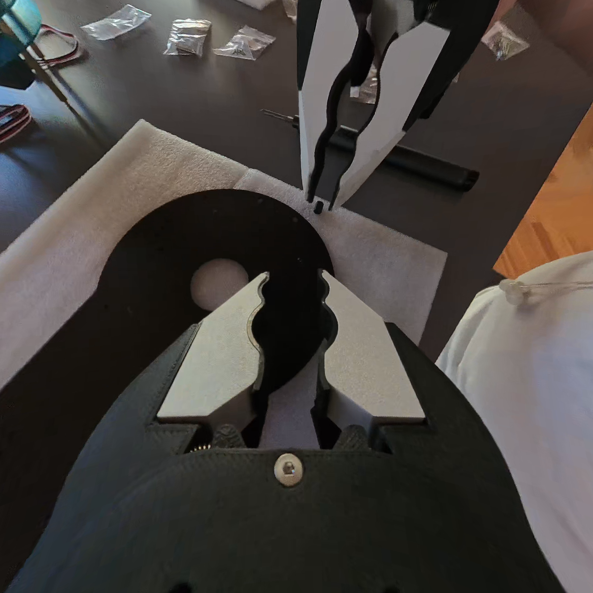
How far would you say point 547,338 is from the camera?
0.173 metres

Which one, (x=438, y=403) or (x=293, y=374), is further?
(x=293, y=374)

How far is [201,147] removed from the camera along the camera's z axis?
0.708 feet

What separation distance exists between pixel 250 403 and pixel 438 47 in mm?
179

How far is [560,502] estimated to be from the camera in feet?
0.497

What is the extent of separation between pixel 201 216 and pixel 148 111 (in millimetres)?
135

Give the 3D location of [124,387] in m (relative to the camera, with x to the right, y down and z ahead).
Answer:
(-0.102, 0.054, 0.147)

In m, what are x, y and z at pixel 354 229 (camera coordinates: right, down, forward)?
(0.045, -0.052, 0.193)

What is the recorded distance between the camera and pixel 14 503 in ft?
0.419

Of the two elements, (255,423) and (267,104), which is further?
(267,104)

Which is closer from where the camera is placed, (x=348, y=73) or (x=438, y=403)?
(x=438, y=403)

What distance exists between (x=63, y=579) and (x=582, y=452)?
0.232 meters

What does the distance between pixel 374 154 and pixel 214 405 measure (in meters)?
0.160

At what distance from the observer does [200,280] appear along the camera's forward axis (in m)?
0.172

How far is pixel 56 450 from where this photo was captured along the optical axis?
0.445ft

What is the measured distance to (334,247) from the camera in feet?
0.611

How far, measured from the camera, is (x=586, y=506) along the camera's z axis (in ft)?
0.463

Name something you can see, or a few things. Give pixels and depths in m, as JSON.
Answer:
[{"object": "flat black plate", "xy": [179, 244], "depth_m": 0.180}, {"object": "white foam sheet", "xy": [134, 179], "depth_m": 0.201}, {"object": "black screwdriver", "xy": [423, 163], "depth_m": 0.205}]
